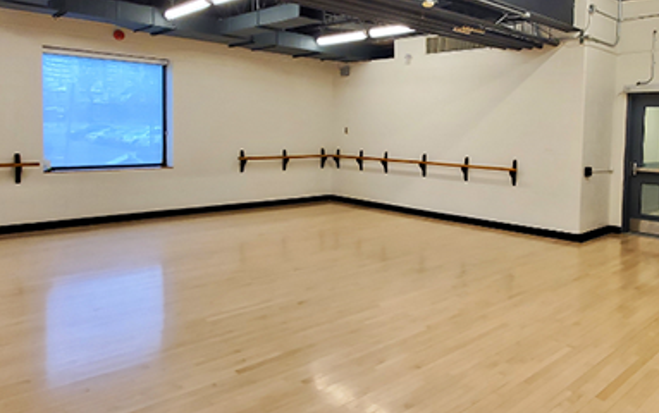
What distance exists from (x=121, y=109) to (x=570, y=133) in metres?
6.70

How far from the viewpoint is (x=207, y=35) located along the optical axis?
7885mm

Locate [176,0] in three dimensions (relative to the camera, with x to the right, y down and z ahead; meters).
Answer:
(-1.89, -2.68, 6.70)

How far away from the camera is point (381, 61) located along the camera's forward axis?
9.07 metres

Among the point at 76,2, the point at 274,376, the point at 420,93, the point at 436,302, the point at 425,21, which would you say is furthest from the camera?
the point at 420,93

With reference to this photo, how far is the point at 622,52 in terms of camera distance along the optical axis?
635 centimetres

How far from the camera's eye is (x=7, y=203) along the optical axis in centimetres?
757

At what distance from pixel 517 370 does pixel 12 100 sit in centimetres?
715

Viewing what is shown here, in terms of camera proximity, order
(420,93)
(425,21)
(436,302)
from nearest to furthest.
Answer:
(436,302) → (425,21) → (420,93)

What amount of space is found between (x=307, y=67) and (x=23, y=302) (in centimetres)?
638

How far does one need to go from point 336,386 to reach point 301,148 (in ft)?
24.1

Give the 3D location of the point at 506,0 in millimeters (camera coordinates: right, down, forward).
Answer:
(1817, -2109, 4681)

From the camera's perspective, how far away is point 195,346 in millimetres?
3755

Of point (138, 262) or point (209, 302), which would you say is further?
point (138, 262)

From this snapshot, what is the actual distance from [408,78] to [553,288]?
5082mm

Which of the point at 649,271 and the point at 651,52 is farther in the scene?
the point at 651,52

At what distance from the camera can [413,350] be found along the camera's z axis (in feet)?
11.3

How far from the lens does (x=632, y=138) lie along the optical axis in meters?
6.47

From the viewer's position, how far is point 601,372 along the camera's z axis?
2.95m

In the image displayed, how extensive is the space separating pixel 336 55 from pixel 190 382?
273 inches

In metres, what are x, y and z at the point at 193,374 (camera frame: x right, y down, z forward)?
(-0.76, 0.97, 3.35)

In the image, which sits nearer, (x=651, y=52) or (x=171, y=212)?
(x=651, y=52)

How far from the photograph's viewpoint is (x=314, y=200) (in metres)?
10.3
